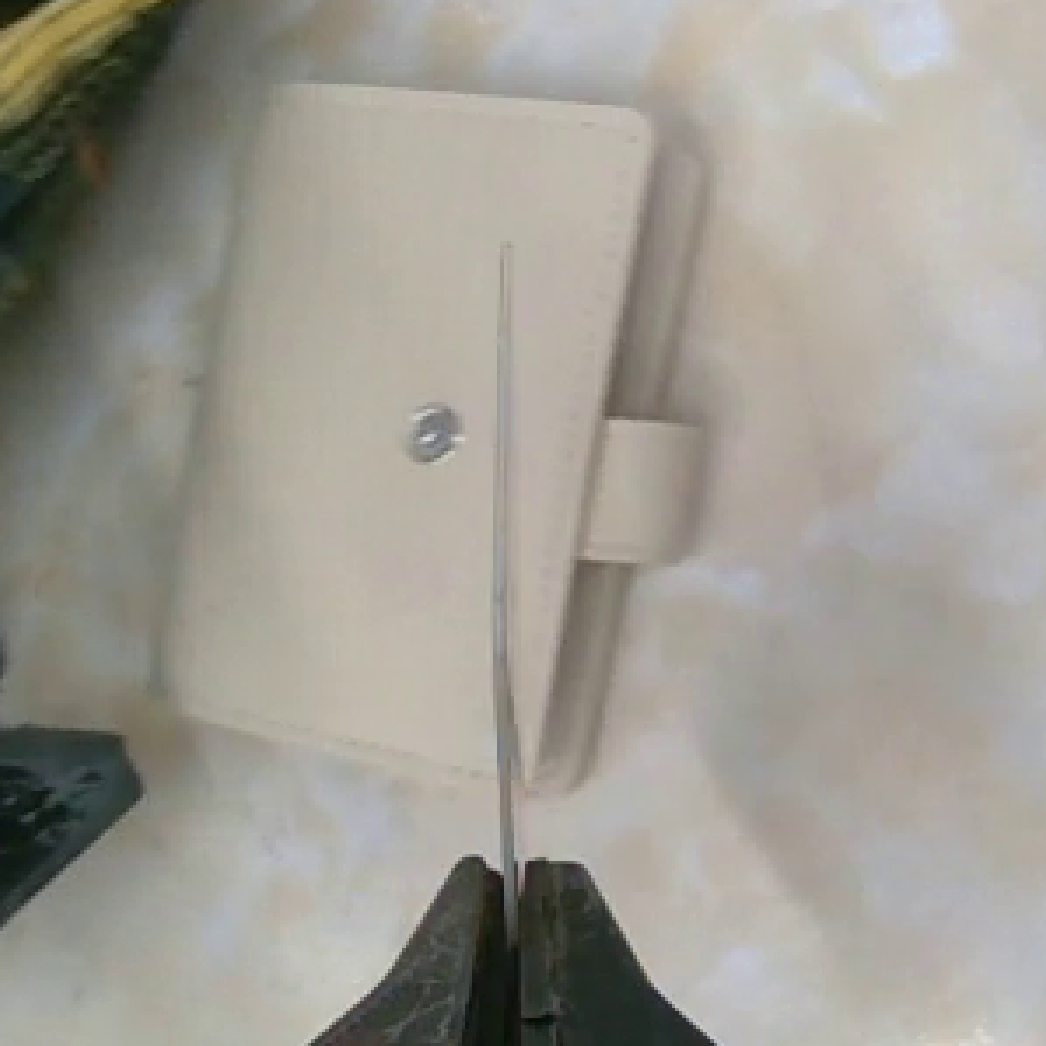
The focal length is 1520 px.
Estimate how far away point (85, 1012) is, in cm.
28.2
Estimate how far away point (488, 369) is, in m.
0.231
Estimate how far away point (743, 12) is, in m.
0.235
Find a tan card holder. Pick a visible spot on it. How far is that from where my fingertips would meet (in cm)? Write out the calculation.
Where the fingertips would meet: pixel (527, 887), depth ~ 14.9 cm
Tan card holder: pixel (334, 571), depth ~ 24.0 cm
Forward = object depth - fingertip depth = 24.0 - 14.9 = 9.1 cm
Right of the fingertips ~ -3.3 cm
Down from the fingertips ~ -3.7 cm
Straight-line distance = sqrt(forward**2 + right**2 + down**2) = sqrt(9.1**2 + (-3.3)**2 + (-3.7)**2) = 10.4 cm
